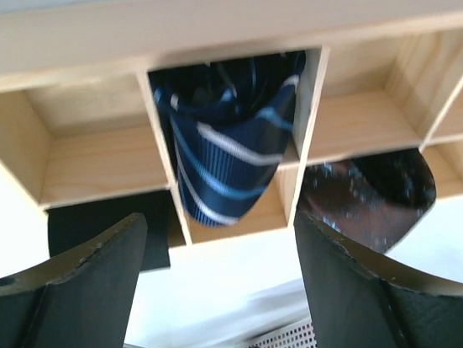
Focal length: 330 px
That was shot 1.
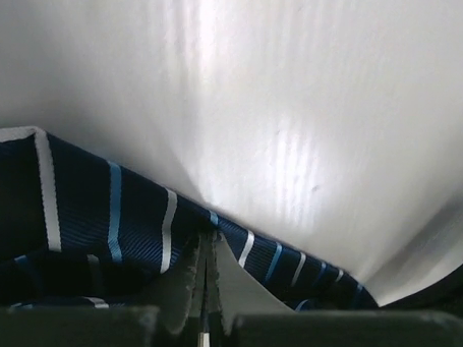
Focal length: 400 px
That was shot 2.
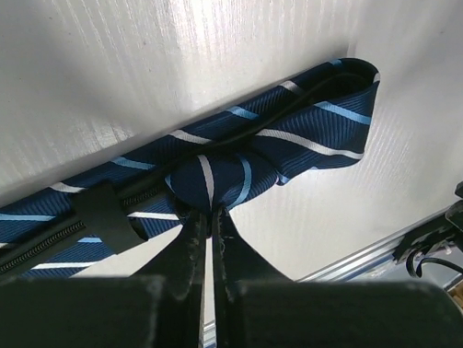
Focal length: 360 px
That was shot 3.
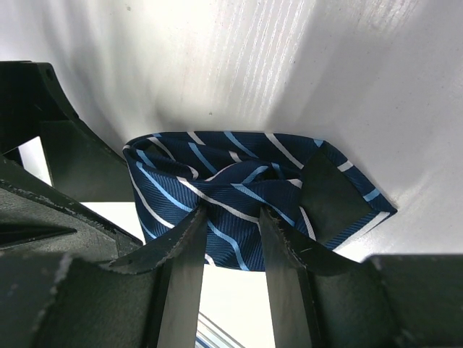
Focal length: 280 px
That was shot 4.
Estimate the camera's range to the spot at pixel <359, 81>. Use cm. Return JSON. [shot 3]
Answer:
{"estimate_cm": 14.8}
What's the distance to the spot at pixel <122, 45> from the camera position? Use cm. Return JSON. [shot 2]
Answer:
{"estimate_cm": 8.8}
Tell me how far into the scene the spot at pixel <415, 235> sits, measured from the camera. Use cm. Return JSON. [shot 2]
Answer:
{"estimate_cm": 24.6}
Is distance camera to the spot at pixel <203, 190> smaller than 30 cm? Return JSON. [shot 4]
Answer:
{"estimate": true}
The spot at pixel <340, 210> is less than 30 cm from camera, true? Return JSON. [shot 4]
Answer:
{"estimate": true}
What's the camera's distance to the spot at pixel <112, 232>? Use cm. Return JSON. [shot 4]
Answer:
{"estimate_cm": 15.7}
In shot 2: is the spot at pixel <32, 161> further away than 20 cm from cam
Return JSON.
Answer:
{"estimate": false}
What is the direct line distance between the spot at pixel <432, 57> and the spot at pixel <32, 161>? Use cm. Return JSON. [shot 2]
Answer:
{"estimate_cm": 13.0}
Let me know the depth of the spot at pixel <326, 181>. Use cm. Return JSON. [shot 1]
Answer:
{"estimate_cm": 21.9}
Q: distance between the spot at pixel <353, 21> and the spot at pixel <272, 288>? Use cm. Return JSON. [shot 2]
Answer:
{"estimate_cm": 12.6}
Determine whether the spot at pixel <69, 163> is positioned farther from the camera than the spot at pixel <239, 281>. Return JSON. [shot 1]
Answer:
{"estimate": false}
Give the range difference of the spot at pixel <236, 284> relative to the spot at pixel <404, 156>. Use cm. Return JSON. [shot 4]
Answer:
{"estimate_cm": 14.1}
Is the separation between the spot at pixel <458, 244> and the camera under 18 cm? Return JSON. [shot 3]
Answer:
{"estimate": false}
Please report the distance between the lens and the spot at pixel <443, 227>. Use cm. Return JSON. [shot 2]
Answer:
{"estimate_cm": 25.9}
